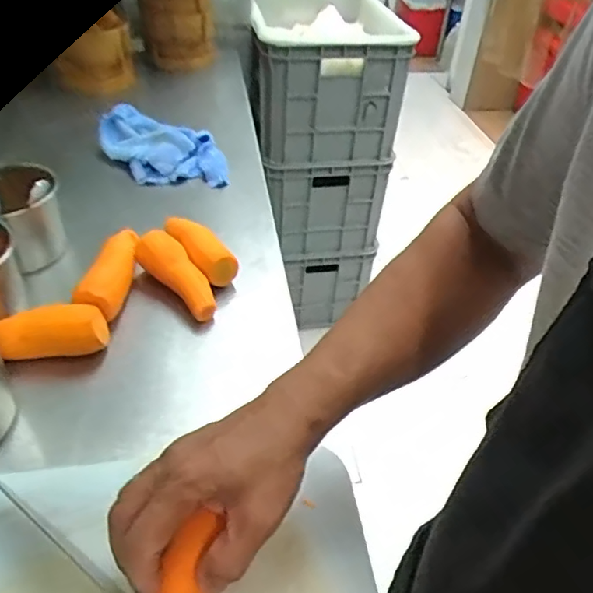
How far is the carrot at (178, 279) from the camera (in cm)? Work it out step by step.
Edge pixels: (140, 237), (215, 310)
Real size ~ 11.5 cm
Size in the image = sqrt((215 - 140)**2 + (310 - 237)**2) = 105 px
Focal length ~ 540 px
Depth = focal length * real size / size in the image = 540 * 11.5 / 105 = 59.1 cm
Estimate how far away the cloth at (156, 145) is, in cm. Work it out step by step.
Edge pixels: (98, 131), (228, 177)
Real size ~ 20.2 cm
Size in the image = sqrt((228 - 98)**2 + (177 - 131)**2) = 138 px
Depth = focal length * real size / size in the image = 540 * 20.2 / 138 = 79.0 cm
